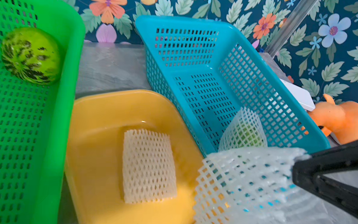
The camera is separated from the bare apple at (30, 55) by 299 mm.
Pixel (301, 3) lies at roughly 636 mm from the camera.
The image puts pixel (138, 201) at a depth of 268 mm.
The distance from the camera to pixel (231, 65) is 488 mm.
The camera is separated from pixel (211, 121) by 428 mm.
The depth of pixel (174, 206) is 295 mm.
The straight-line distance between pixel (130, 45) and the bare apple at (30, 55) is 238 mm.
